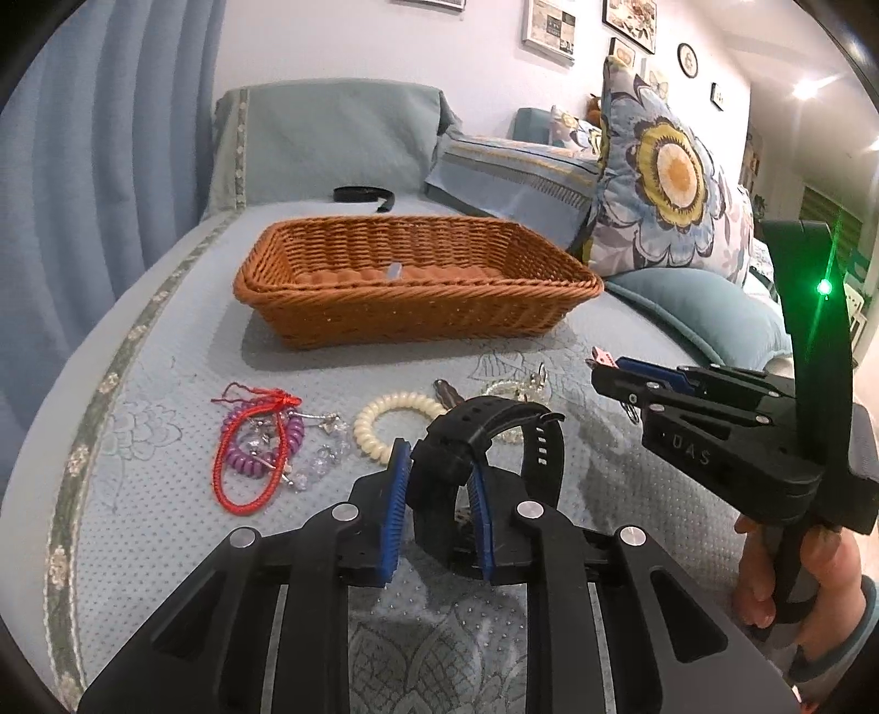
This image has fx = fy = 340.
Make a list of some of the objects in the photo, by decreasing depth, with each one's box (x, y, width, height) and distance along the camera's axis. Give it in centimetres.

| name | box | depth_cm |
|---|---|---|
| teal cushion | [512, 108, 40, 37] | 114.8 |
| floral pillow | [550, 105, 52, 54] | 105.5 |
| black strap | [333, 186, 62, 27] | 89.5 |
| floral pillow | [582, 57, 172, 229] | 38.5 |
| brown wicker basket | [233, 216, 370, 133] | 31.8 |
| red string bracelet | [211, 382, 91, 134] | 17.9 |
| cream coil hair tie | [353, 392, 94, 74] | 17.9 |
| purple coil hair tie | [221, 403, 84, 75] | 15.2 |
| black strap | [407, 396, 158, 115] | 9.7 |

